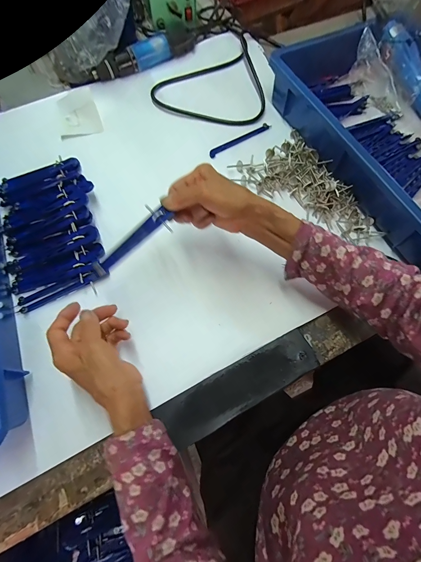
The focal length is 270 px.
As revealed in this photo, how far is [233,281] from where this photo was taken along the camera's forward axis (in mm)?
381

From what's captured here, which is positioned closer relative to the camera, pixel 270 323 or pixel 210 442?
pixel 270 323

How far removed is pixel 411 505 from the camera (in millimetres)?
188

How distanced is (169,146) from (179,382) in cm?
38.2

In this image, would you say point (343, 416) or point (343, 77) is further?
point (343, 77)

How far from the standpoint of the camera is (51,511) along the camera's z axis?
28.4 cm

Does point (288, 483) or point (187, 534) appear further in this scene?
point (288, 483)

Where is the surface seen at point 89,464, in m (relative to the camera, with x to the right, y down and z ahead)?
(-0.134, 0.202, 0.299)

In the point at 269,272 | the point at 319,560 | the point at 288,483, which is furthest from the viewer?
the point at 269,272

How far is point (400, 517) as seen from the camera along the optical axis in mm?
184

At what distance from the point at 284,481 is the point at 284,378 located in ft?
0.338

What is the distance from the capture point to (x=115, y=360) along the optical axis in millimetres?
263

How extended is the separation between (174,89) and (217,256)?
0.359 meters

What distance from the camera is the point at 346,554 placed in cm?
18.4

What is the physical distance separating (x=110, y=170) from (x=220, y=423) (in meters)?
0.415

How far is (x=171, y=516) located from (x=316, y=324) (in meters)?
0.261

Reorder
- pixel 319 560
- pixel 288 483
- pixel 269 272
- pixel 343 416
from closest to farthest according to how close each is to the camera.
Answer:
pixel 319 560 → pixel 288 483 → pixel 343 416 → pixel 269 272

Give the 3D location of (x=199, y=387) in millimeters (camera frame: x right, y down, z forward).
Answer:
(-13, 125, 320)

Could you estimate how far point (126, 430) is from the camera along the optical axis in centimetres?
23.8

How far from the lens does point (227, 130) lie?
47.8 cm

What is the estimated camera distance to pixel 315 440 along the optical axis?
313 mm

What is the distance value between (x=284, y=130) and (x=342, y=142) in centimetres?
14.0

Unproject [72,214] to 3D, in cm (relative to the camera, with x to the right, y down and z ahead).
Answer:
(-19.4, -9.3, 38.0)
